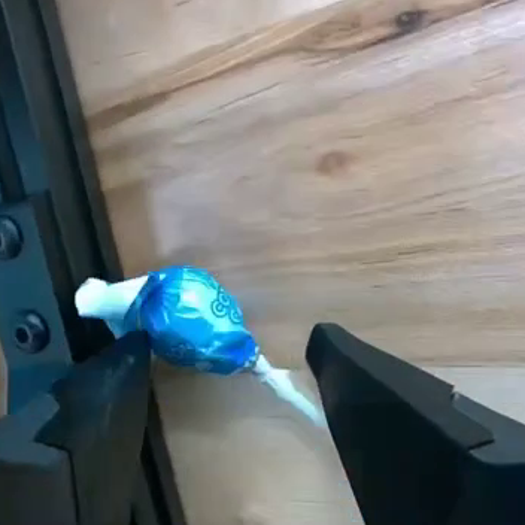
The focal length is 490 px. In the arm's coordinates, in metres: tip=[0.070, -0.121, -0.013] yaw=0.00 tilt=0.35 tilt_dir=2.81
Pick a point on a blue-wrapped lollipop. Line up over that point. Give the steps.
Blue-wrapped lollipop: pixel (173, 303)
Where the gripper would land: (243, 354)
Error right in the image ≈ -0.012 m
Error up in the image ≈ 0.015 m
Image right, in the arm's axes = (cos(yaw), sin(yaw)) = (cos(0.00), sin(0.00)) = (1.000, 0.000)
Image up, in the arm's axes = (-sin(yaw), cos(yaw)) = (0.000, 1.000)
Move = error right · image right + error up · image up = -0.012 · (1.000, 0.000) + 0.015 · (0.000, 1.000) = (-0.012, 0.015) m
New position = tip + move = (0.070, -0.121) + (-0.012, 0.015) = (0.058, -0.106) m
Length of the move = √((-0.012)² + 0.015²) = 0.019 m
Lined up before the move (within 0.02 m)? 0.019 < 0.02, so yes
